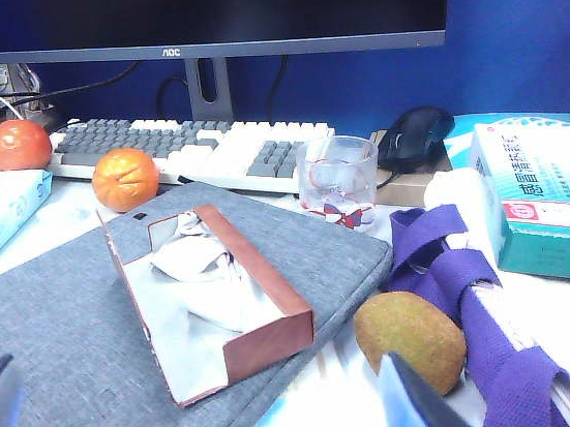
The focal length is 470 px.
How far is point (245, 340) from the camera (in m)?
0.276
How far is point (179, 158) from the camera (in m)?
0.610
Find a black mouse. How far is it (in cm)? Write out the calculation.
Location: (413, 135)
Endpoints: (395, 122), (439, 161)
Span in the image = sqrt((439 - 395)^2 + (161 - 122)^2) = 59 px
Physical span: about 6.6 cm
Distance from the camera = focal length * physical span / span in the image = 470 * 6.6 / 59 = 52.6 cm
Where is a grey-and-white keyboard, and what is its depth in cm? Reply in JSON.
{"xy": [199, 148], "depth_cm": 62.9}
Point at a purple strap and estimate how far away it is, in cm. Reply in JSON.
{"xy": [457, 286], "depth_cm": 30.6}
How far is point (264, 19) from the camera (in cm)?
52.0
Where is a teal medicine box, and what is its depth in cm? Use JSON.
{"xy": [525, 201], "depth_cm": 31.7}
